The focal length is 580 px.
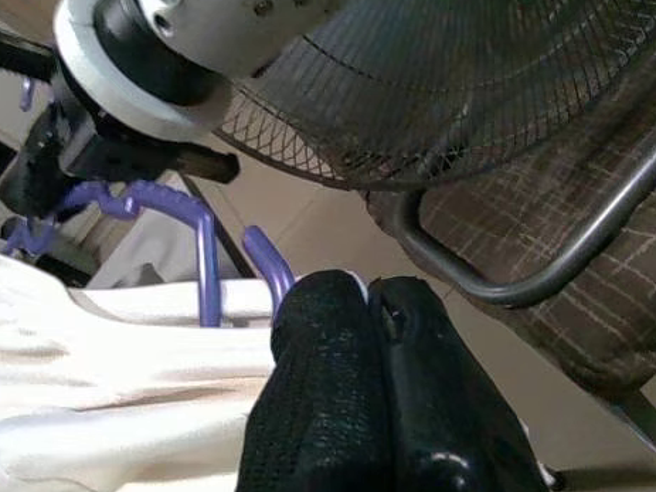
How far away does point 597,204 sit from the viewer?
536 millimetres

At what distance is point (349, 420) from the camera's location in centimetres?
6.0

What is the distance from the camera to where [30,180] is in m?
0.248

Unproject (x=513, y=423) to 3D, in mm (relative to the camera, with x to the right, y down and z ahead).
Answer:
(22, 21, 67)

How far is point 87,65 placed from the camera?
18.5cm

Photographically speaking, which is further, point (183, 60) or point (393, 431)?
point (183, 60)

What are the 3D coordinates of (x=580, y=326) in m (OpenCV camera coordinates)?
(0.215, 0.069, 0.490)

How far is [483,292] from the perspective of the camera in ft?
1.775

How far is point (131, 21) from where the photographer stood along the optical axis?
0.181 metres

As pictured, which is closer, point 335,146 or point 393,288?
point 393,288

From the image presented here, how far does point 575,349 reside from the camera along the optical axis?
1.601 feet

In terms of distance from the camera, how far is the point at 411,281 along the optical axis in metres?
0.087

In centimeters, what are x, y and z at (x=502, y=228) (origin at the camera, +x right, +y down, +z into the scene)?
(17.8, -1.7, 59.1)

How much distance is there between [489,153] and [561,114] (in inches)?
2.62

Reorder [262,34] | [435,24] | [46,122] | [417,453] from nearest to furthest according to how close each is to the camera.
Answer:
[417,453], [262,34], [46,122], [435,24]

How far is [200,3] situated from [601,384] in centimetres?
47.0

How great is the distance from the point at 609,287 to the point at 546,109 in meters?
0.160

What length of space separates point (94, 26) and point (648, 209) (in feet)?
1.550

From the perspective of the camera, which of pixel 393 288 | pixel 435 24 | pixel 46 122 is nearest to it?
pixel 393 288

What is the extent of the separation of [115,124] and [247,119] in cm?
22.8

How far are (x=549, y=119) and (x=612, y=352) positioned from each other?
0.202 metres

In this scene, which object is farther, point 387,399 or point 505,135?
point 505,135

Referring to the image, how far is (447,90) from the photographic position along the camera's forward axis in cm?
43.1
